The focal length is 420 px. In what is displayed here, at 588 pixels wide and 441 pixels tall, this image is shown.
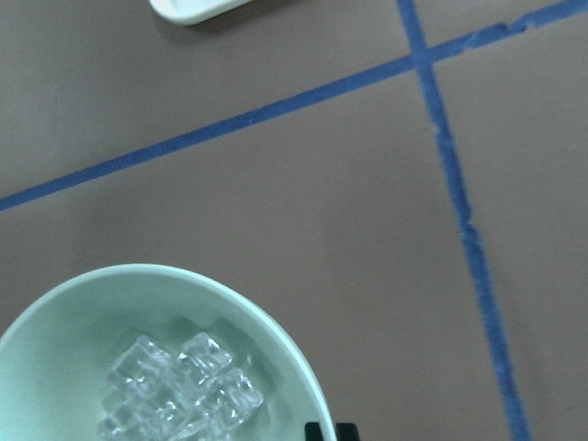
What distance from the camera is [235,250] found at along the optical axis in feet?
0.94

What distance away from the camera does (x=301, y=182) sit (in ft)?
0.91

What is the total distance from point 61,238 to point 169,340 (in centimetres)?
18.0

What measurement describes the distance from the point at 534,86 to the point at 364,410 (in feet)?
0.70

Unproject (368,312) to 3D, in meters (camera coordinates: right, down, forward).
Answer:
(0.045, 0.057, 0.260)

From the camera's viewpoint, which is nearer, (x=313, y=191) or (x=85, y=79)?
(x=313, y=191)

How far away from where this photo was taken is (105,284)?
0.602 ft

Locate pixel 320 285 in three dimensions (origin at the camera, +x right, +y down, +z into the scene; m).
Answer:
(0.016, 0.042, 0.269)

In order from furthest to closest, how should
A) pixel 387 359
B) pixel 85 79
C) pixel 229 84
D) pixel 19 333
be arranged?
pixel 85 79 > pixel 229 84 > pixel 387 359 > pixel 19 333

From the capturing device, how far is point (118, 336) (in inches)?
7.70

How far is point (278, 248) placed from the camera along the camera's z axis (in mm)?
278

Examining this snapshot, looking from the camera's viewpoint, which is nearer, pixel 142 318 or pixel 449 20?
pixel 142 318

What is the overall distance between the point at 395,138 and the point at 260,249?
0.11 metres

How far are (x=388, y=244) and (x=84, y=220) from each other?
224 mm

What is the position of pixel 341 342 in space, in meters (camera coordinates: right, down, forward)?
(0.029, 0.076, 0.263)

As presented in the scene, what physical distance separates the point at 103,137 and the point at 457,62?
254 millimetres

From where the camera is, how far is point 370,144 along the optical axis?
0.27 metres

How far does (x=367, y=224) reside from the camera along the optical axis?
0.26 meters

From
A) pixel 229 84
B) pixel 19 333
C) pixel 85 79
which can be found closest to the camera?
pixel 19 333

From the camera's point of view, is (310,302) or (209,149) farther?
(209,149)

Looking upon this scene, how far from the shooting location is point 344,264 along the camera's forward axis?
10.46 inches

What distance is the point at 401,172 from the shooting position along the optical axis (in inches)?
10.25

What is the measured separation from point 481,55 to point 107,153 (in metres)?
0.27
